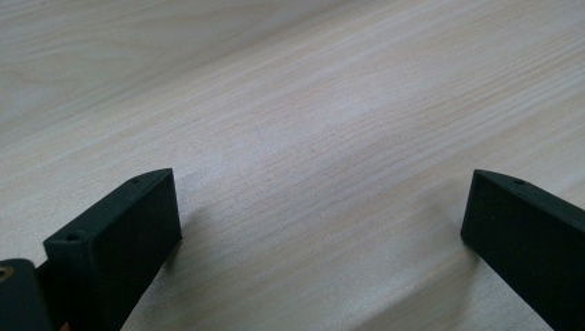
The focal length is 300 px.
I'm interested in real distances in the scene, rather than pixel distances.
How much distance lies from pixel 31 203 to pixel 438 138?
0.600 feet

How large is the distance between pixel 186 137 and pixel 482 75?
0.516 feet

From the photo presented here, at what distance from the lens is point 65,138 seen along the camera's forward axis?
0.138 meters

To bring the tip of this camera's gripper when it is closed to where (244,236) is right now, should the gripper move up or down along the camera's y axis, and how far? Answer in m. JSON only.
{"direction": "down", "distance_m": 0.021}

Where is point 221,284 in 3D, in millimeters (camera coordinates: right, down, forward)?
(-27, 45, 114)

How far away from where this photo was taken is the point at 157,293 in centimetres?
11.1

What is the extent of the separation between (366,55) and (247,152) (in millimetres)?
86

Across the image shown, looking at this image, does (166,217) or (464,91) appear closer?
(166,217)

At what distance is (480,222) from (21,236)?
0.552ft

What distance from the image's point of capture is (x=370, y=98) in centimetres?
15.2

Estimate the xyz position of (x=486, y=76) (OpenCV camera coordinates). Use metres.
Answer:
(0.104, -0.048, 0.160)

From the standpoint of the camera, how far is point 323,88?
0.506ft

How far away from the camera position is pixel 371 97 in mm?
153

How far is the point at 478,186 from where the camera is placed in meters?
0.089

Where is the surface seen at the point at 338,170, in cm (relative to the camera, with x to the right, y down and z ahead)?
(2.1, 0.2, 13.5)

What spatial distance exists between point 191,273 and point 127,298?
0.045m

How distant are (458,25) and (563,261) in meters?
0.157

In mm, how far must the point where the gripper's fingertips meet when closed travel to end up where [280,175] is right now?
25

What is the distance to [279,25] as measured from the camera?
0.174 meters

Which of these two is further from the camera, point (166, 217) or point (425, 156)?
point (425, 156)

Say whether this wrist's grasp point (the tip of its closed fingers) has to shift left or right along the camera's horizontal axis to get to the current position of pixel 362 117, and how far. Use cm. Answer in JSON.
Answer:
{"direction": "right", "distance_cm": 2.4}

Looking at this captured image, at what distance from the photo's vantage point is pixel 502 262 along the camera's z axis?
8.3 cm

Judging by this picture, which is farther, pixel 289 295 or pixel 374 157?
pixel 374 157

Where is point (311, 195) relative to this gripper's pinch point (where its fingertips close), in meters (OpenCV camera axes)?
(-0.002, 0.005, 0.016)

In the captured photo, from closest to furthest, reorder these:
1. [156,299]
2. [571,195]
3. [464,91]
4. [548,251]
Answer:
[548,251]
[156,299]
[571,195]
[464,91]

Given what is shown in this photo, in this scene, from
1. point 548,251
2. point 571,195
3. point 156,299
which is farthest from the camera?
point 571,195

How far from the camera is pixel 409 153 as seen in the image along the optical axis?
13.9cm
